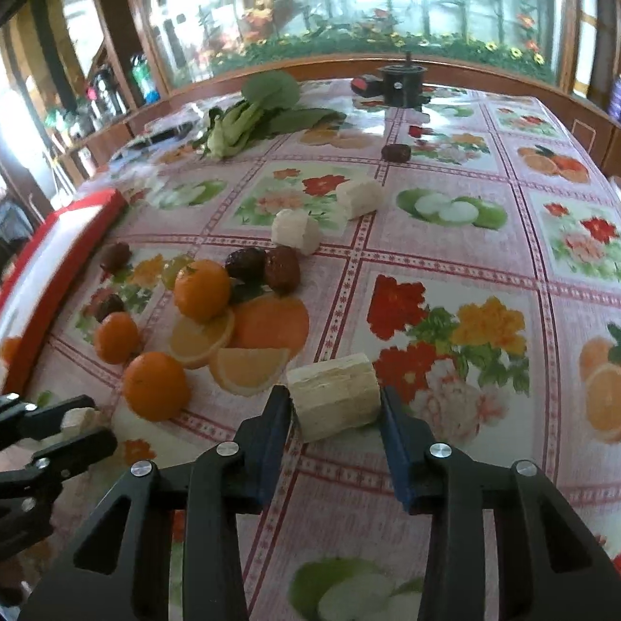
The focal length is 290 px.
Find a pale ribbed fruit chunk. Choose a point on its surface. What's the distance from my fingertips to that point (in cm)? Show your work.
Where the fingertips would meet: pixel (333, 399), depth ≈ 12.9 cm
Pale ribbed fruit chunk: pixel (333, 396), depth ≈ 11.1 cm
Forward = object depth − fingertip depth = 11.1 − 12.9 = -1.8 cm
Right of the fingertips ≈ 0.0 cm
Down from the fingertips ≈ -0.6 cm
Straight-line distance = √(forward² + right² + down²) = √((-1.8)² + 0.0² + (-0.6)²) = 1.9 cm
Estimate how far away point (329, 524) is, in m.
0.103
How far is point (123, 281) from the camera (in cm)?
20.0
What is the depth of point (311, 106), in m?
0.356
